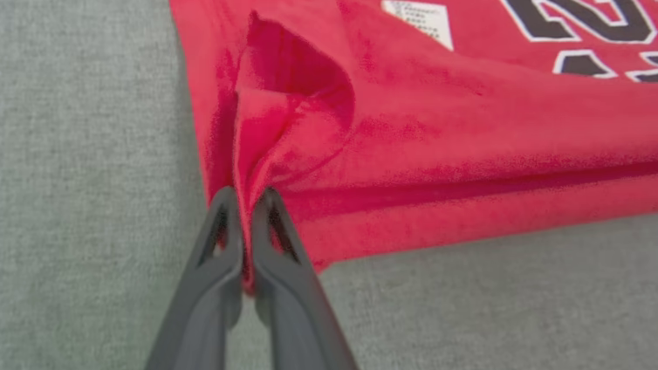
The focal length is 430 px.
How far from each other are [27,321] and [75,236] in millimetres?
23

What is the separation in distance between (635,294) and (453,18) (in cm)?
11.2

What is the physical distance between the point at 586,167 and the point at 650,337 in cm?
5.6

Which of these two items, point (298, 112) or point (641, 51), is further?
point (641, 51)

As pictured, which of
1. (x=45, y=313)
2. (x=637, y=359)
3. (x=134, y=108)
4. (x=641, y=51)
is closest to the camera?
(x=45, y=313)

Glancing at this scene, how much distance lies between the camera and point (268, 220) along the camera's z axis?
0.298 feet

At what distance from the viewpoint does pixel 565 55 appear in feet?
0.593

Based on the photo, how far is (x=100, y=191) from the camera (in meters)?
0.112

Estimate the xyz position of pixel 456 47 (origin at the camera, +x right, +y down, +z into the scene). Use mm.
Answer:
(46, -51, 168)

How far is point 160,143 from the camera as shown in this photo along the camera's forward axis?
0.121 m

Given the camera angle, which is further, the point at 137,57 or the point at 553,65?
the point at 553,65

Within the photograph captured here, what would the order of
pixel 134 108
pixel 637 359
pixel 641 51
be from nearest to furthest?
pixel 134 108 < pixel 637 359 < pixel 641 51

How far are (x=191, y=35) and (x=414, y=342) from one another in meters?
0.116

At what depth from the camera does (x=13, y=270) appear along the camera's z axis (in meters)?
0.098

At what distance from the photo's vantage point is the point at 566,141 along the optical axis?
0.150 meters

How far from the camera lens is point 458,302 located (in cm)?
14.4

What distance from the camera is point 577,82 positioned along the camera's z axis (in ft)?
0.532

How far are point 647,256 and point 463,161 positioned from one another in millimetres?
81

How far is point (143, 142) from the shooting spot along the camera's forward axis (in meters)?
0.120

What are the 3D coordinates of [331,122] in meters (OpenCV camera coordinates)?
(0.000, -0.017, 0.121)

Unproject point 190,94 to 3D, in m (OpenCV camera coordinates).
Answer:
(-0.043, -0.028, 0.127)

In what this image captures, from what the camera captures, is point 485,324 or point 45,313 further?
point 485,324

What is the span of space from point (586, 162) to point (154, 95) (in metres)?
0.138
